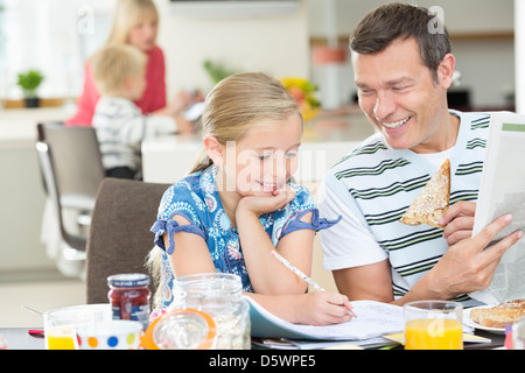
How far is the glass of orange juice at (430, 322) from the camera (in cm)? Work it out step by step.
Edge pixels: (404, 325), (462, 325)
Real size ≈ 6.1 cm
Size in the image = 462 − 404 = 58 px
Focal length ≈ 1260 px
Distance = focal length × real size ÷ size in the image = 1260 × 6.1 ÷ 58 = 132.5 cm
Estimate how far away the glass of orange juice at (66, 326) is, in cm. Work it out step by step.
Edge pixels: (43, 323), (111, 319)
Real size ≈ 7.4 cm
Size in the image = √((111 − 43)² + (323 − 319)²) = 68 px
Distance = focal length × real size ÷ size in the image = 1260 × 7.4 ÷ 68 = 137.1 cm
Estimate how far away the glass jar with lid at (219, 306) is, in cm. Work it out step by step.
Edge pixels: (168, 308), (249, 308)
Real size ≈ 8.7 cm
Size in the image = 249 − 168 = 81 px
Distance = focal length × real size ÷ size in the image = 1260 × 8.7 ÷ 81 = 135.3 cm
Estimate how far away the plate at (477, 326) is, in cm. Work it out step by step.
Edge pixels: (462, 320), (505, 328)
Real size ≈ 5.0 cm
Size in the image = √((505 − 462)² + (328 − 320)²) = 44 px
Distance = focal length × real size ÷ size in the image = 1260 × 5.0 ÷ 44 = 143.2 cm
